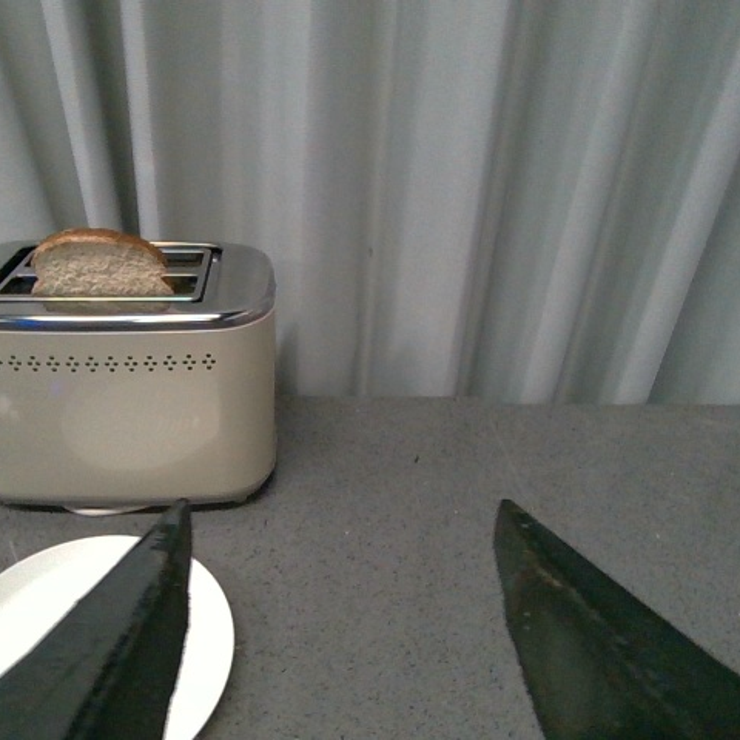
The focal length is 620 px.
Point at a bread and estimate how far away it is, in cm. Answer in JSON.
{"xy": [80, 262], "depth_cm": 42.3}
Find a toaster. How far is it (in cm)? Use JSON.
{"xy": [97, 401], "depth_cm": 44.1}
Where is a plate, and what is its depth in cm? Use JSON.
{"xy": [14, 609], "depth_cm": 41.9}
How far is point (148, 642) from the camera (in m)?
0.07
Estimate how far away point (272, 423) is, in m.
0.50
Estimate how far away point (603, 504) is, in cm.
52.7
